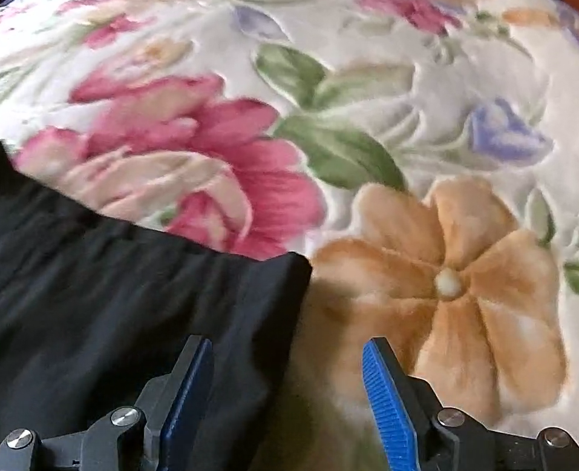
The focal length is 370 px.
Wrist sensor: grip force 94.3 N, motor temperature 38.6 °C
what is distance between the blanket seen at (412, 142) and the spot at pixel (69, 211)
Answer in a sentence. It comes to 21.9 cm.
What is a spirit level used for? A spirit level is used to check whether a surface is perfectly horizontal or vertical.
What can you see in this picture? A dark piece of cloth lies on a pale quilted fabric printed with large flowers and leaves, with parts of my black gripper along the bottom edge.
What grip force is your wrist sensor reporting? My wrist sensor is reporting a grip force of 94.3 N.
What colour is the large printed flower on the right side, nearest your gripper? Orange-tan
